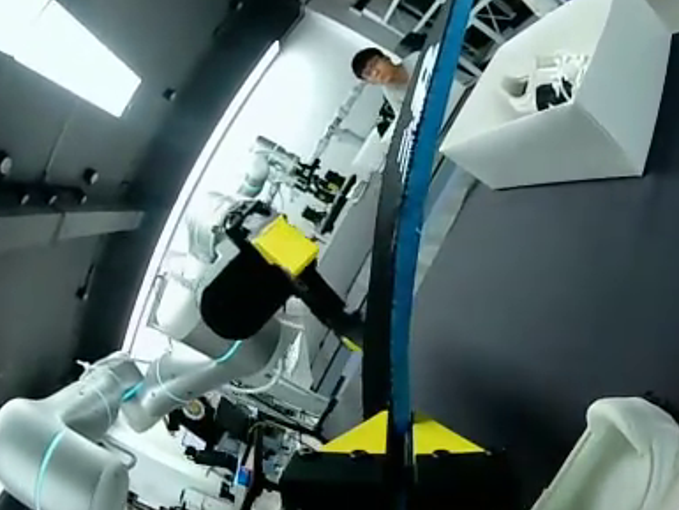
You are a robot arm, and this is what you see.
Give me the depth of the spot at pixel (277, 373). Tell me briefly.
Depth: 2.18 metres.
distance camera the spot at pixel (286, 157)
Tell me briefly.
Around 1.57 metres.
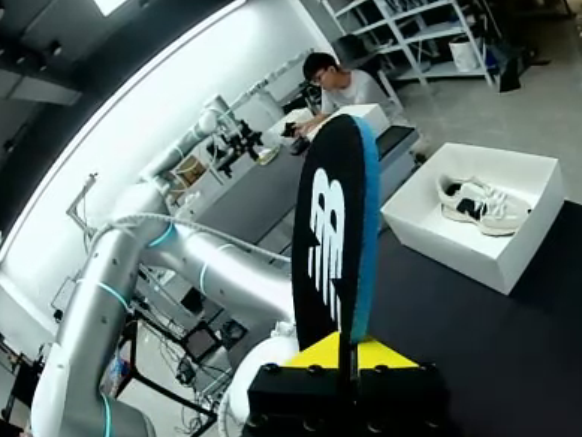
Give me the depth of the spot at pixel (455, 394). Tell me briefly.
Depth: 0.47 metres.
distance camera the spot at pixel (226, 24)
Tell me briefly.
Around 4.02 metres.
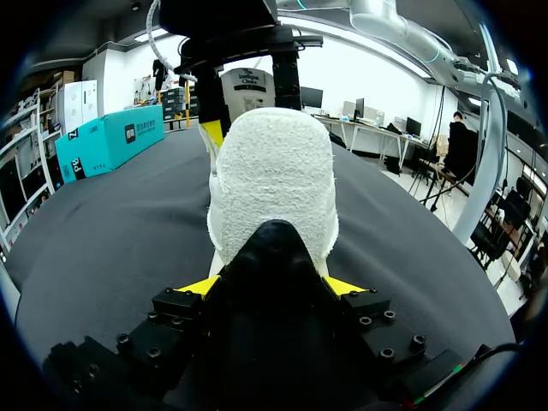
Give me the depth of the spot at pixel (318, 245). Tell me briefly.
Depth: 0.09 metres.
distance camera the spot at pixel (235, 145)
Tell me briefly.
Around 0.08 metres.
